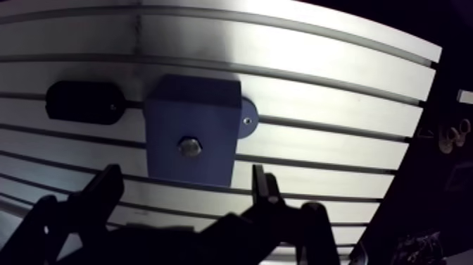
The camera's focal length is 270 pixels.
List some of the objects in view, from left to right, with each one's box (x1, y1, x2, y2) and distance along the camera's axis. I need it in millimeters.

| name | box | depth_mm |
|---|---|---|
| black plastic part | [46, 81, 126, 125] | 256 |
| blue box | [144, 75, 241, 187] | 200 |

